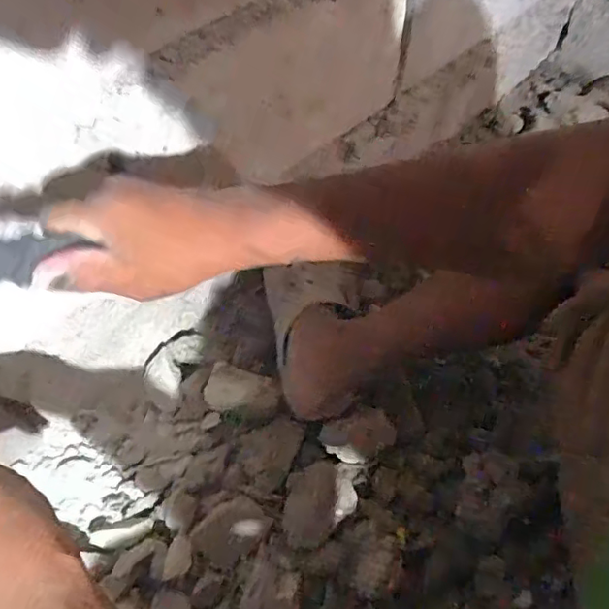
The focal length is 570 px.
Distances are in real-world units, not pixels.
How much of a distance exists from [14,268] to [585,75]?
1.151m

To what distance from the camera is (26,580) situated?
0.295m

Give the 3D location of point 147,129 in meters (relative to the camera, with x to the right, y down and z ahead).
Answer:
(-0.140, -0.156, 0.511)

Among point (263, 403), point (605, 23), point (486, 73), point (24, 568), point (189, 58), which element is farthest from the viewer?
point (605, 23)

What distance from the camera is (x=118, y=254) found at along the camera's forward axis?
1.104 ft

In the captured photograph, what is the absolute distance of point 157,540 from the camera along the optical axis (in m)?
0.610

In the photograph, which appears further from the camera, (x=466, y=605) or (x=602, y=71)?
(x=602, y=71)

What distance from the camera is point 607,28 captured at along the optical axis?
3.415ft

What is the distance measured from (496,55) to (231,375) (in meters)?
0.680

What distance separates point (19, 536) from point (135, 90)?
348 millimetres

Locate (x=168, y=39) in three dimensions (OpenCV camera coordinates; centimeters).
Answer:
(-11.2, -21.8, 47.0)

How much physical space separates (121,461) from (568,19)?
104.8cm

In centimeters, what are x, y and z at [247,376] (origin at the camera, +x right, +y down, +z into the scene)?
(-7.1, 9.0, 71.5)

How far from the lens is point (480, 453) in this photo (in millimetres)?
689

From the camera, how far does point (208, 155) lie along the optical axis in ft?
1.938

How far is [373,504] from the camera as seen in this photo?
682mm

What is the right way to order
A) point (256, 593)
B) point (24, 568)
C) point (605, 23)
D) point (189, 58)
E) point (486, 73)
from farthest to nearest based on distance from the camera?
point (605, 23)
point (486, 73)
point (256, 593)
point (189, 58)
point (24, 568)

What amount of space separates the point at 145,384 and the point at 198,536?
0.641 ft

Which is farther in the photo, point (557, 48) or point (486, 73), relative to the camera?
point (557, 48)

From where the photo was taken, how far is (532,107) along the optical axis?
3.394ft

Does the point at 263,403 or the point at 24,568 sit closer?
the point at 24,568

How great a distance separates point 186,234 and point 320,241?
3.25 inches

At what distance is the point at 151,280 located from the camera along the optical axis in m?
0.345
